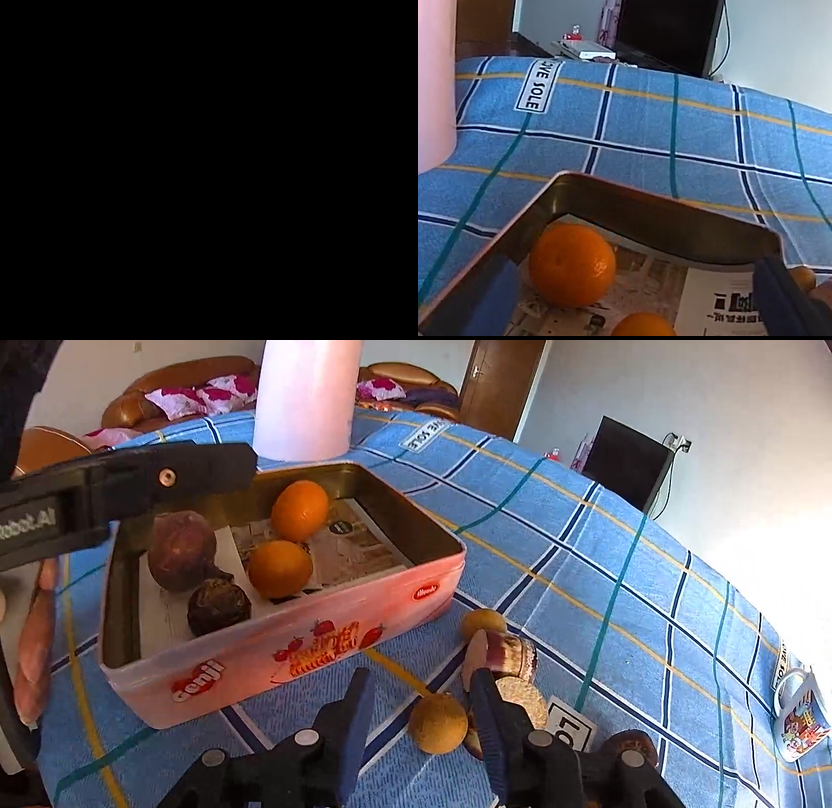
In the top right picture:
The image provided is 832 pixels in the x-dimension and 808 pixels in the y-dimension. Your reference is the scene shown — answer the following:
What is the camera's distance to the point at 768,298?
98 millimetres

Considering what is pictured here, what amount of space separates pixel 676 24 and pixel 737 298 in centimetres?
171.5

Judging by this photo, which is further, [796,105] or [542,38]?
[542,38]

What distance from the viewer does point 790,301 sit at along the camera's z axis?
0.09 m

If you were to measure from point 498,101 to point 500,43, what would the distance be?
162.15 inches

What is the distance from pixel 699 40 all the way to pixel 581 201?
1.54m

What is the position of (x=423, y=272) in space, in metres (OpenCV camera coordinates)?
(-0.119, 0.062, 0.201)

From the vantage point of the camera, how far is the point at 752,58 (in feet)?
5.31

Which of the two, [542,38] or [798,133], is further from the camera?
[542,38]

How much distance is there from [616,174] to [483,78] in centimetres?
20.5

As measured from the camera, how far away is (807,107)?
472mm

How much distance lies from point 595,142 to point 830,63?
1.28 m

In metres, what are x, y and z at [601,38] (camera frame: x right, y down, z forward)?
(-0.157, -0.843, 2.447)

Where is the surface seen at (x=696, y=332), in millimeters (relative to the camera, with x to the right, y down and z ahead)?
(40, 93, 204)

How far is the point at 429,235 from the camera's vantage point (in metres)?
0.23

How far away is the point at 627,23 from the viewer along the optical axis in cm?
207.5

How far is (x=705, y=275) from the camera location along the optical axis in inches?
9.71

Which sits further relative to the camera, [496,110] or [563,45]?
[563,45]

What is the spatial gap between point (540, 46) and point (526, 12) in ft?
2.06

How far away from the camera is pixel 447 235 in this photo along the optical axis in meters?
0.23

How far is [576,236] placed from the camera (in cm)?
21.0

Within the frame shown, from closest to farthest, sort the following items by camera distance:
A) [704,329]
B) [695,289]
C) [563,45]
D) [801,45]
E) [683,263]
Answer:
[704,329], [695,289], [683,263], [801,45], [563,45]

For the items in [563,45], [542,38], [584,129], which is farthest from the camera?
[542,38]
